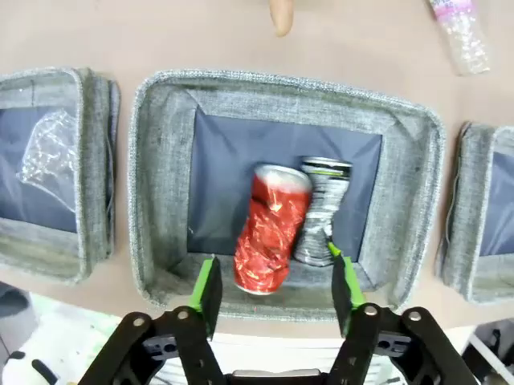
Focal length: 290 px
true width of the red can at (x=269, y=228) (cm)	5
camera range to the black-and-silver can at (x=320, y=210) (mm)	279
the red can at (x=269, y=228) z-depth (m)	0.26
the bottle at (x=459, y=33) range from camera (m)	0.25
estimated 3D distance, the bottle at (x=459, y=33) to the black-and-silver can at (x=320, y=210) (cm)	28
